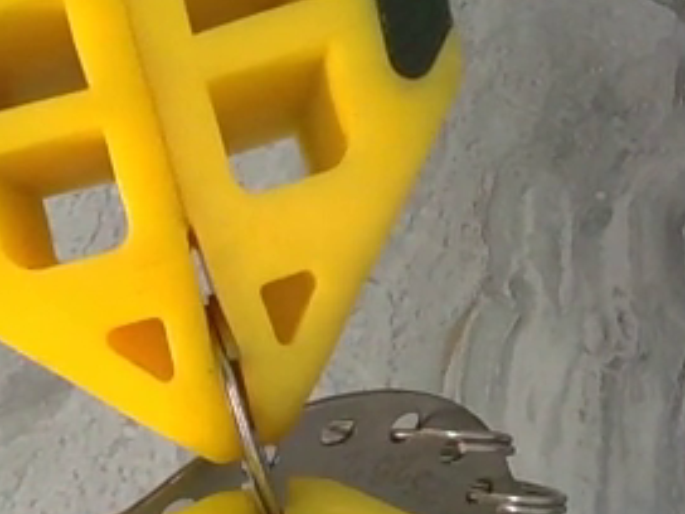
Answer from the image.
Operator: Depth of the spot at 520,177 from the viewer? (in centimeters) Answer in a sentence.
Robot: The camera sees the spot at 520,177 at a depth of 26.8 centimeters.
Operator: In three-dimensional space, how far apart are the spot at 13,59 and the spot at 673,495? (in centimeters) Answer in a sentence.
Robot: Measured in 3D, the distance from the spot at 13,59 to the spot at 673,495 is 20.4 centimeters.
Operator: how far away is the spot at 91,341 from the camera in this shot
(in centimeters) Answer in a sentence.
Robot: The spot at 91,341 appears at a camera distance of 8.0 centimeters.
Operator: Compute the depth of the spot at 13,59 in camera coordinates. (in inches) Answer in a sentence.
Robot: The camera sees the spot at 13,59 at a depth of 3.1 inches.
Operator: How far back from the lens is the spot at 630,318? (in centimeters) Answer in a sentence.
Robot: The camera is separated from the spot at 630,318 by 25.6 centimeters.
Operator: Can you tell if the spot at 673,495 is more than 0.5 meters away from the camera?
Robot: no
